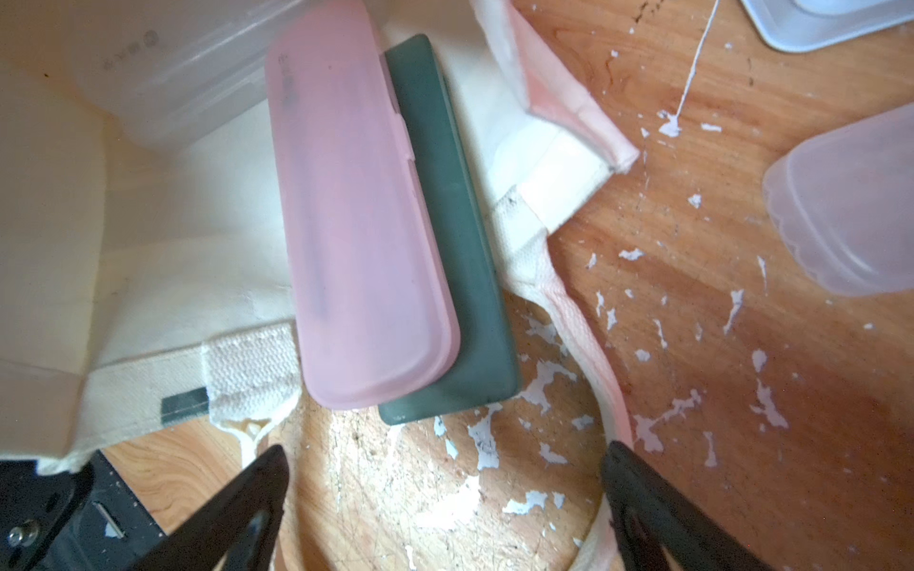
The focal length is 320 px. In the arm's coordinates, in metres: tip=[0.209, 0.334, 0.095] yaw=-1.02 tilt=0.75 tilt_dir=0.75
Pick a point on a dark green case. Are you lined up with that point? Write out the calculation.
Dark green case: pixel (480, 379)
Going straight down, the gripper lands at: (476, 421)
Gap right in the image: about 0.006 m
Gap up in the image: about 0.021 m
Image right, in the arm's axes = (cos(yaw), sin(yaw)) = (cos(-1.02), sin(-1.02)) = (0.523, -0.852)
Image up, in the arm's axes = (-sin(yaw), cos(yaw)) = (0.852, 0.523)
Move = gap right * image right + gap up * image up = 0.006 * (0.523, -0.852) + 0.021 * (0.852, 0.523) = (0.021, 0.006) m
Goal = tip + move = (0.209, 0.334) + (0.021, 0.006) = (0.230, 0.340) m
Distance to move = sqrt(0.021^2 + 0.006^2) = 0.022 m
Lined up (within 0.02 m)? 0.022 >= 0.02, so no
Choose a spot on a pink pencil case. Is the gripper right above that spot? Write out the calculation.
Pink pencil case: pixel (379, 334)
Going straight down, the gripper lands at: (476, 421)
Gap right in the image: about -0.035 m
Gap up in the image: about 0.038 m
Image right, in the arm's axes = (cos(yaw), sin(yaw)) = (cos(-1.02), sin(-1.02)) = (0.523, -0.852)
Image up, in the arm's axes = (-sin(yaw), cos(yaw)) = (0.852, 0.523)
Move = gap right * image right + gap up * image up = -0.035 * (0.523, -0.852) + 0.038 * (0.852, 0.523) = (0.014, 0.050) m
Goal = tip + move = (0.209, 0.334) + (0.014, 0.050) = (0.223, 0.384) m
Distance to move = sqrt(0.014^2 + 0.050^2) = 0.052 m
Lined up (within 0.02 m)? 0.052 >= 0.02, so no
